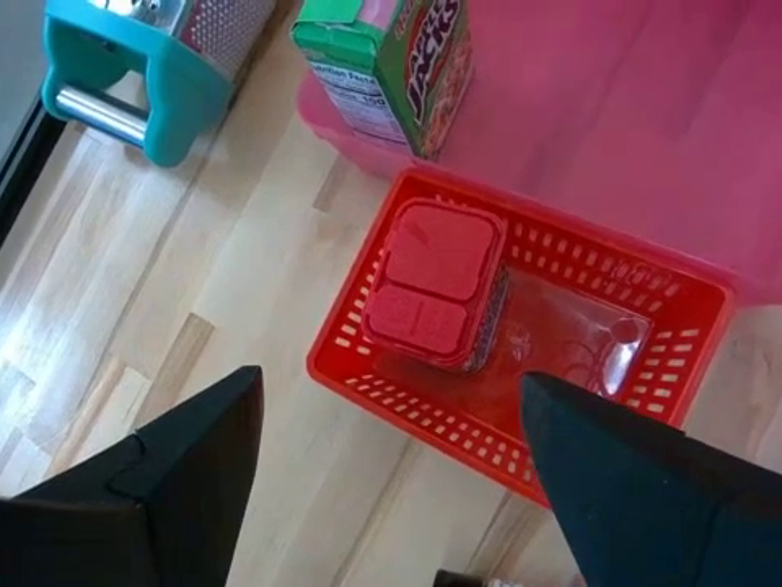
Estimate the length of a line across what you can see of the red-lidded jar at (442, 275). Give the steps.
Physical size ≈ 6.5 cm
Endpoints: (418, 359), (462, 207)
Size in the image = sqrt((462 - 418)^2 + (359 - 207)^2) = 158 px
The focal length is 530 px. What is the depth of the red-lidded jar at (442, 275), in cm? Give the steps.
Depth = focal length * physical size / size in the image = 530 * 6.5 / 158 = 21.8 cm
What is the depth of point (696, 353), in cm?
20.7
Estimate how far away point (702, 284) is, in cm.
20.7
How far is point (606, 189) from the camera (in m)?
0.281
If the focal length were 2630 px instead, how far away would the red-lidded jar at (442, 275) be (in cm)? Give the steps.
Depth = focal length * physical size / size in the image = 2630 * 6.5 / 158 = 108.2 cm
